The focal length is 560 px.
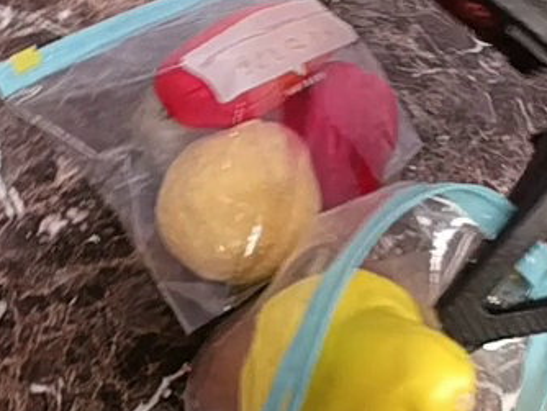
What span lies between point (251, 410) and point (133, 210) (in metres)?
0.153

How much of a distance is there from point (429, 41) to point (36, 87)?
394 mm

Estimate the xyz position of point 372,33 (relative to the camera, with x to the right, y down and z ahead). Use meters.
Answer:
(0.087, -0.154, 0.481)

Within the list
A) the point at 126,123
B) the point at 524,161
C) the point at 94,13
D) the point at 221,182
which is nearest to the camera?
the point at 221,182

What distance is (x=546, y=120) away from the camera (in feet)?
1.766

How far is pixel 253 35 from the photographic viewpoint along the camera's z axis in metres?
0.256

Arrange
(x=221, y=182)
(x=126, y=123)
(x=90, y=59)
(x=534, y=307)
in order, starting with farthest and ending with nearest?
(x=126, y=123) > (x=90, y=59) > (x=221, y=182) > (x=534, y=307)

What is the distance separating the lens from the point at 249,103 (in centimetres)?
25.0

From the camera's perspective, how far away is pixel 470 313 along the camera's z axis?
170 mm

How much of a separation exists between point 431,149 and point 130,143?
23.6 centimetres

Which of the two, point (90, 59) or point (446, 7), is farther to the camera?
point (90, 59)

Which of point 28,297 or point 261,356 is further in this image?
point 28,297

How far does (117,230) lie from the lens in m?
0.283

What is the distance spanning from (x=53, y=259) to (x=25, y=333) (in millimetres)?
41

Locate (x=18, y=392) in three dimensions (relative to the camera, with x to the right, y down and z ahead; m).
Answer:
(-0.113, 0.081, 0.221)

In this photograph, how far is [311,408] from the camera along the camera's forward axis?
0.154 m

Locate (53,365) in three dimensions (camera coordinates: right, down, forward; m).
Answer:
(-0.100, 0.072, 0.234)

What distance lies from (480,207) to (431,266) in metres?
0.025

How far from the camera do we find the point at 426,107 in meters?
0.453

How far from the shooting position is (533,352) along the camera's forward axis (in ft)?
0.578

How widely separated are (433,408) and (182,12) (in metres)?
0.246

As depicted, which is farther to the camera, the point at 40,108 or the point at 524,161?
the point at 524,161

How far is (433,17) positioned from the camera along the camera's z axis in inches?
21.67
